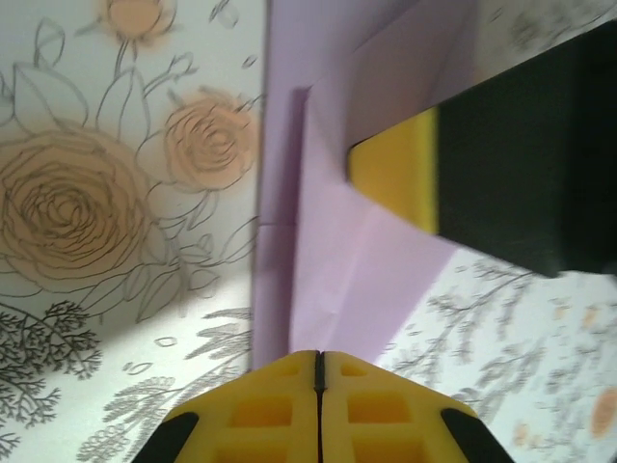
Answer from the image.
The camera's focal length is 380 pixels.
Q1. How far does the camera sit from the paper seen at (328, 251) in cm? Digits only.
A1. 13.7

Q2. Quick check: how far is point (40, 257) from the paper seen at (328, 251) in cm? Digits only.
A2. 8.7

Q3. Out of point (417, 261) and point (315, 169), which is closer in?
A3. point (315, 169)

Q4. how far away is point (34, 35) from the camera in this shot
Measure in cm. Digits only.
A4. 8.9

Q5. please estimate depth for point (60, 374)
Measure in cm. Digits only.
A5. 10.1

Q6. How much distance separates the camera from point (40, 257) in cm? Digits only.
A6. 9.5

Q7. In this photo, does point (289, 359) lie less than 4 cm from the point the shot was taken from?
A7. no

